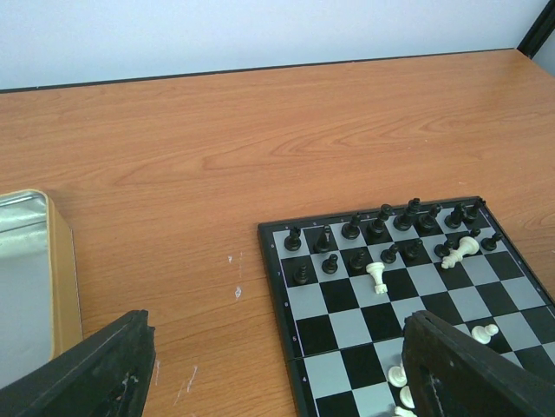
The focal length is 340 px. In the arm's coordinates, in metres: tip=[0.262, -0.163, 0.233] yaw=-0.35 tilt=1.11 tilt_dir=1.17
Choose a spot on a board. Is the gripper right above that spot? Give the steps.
Board: pixel (340, 327)
Going straight down, the gripper lands: below the image
Gap right in the image ≈ 0.077 m
Gap up in the image ≈ 0.076 m
Image right, in the arm's axes = (cos(yaw), sin(yaw)) = (cos(-0.35), sin(-0.35)) = (0.939, -0.343)
Image up, in the arm's axes = (-sin(yaw), cos(yaw)) = (0.343, 0.939)
Move = gap right * image right + gap up * image up = 0.077 * (0.939, -0.343) + 0.076 * (0.343, 0.939) = (0.098, 0.045) m
Target = tip + move = (0.262, -0.163) + (0.098, 0.045) = (0.360, -0.118) m
Length of the move = sqrt(0.098^2 + 0.045^2) = 0.108 m
Lined up (within 0.02 m)? 0.108 >= 0.02, so no
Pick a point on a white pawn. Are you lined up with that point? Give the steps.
White pawn: pixel (375, 268)
Going straight down, the gripper lands: below the image
Gap right in the image ≈ 0.113 m
Gap up in the image ≈ 0.130 m
Image right, in the arm's axes = (cos(yaw), sin(yaw)) = (cos(-0.35), sin(-0.35)) = (0.939, -0.343)
Image up, in the arm's axes = (-sin(yaw), cos(yaw)) = (0.343, 0.939)
Move = gap right * image right + gap up * image up = 0.113 * (0.939, -0.343) + 0.130 * (0.343, 0.939) = (0.151, 0.083) m
Target = tip + move = (0.262, -0.163) + (0.151, 0.083) = (0.413, -0.080) m
Length of the move = sqrt(0.151^2 + 0.083^2) = 0.172 m
Lined up (within 0.02 m)? 0.172 >= 0.02, so no
